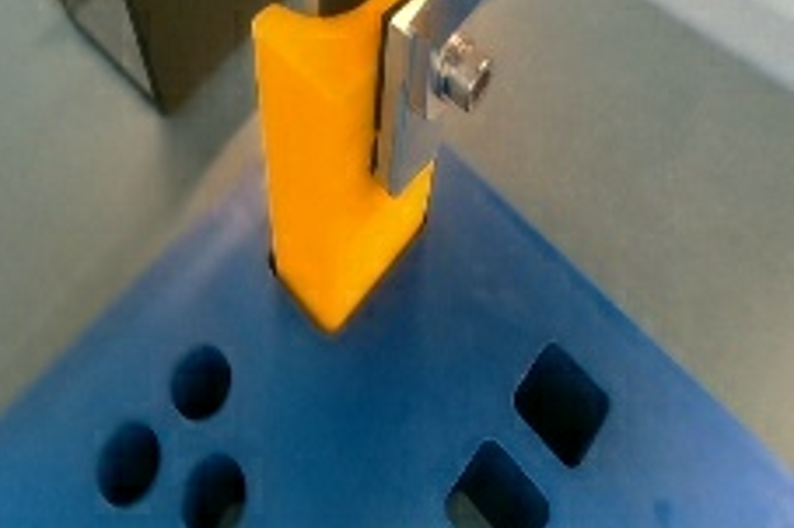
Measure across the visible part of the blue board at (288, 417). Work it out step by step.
True size ≈ 21.8 cm
Opposite edges: (5, 417), (729, 417)
Size in the image = 729 - 5 = 724 px
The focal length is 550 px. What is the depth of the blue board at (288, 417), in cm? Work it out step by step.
Distance from the camera = focal length · true size / size in the image = 550 · 21.8 / 724 = 16.6 cm
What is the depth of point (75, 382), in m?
0.167
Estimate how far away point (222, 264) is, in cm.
18.5
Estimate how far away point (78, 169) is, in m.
0.262
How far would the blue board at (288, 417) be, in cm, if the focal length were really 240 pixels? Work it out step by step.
Distance from the camera = focal length · true size / size in the image = 240 · 21.8 / 724 = 7.2 cm
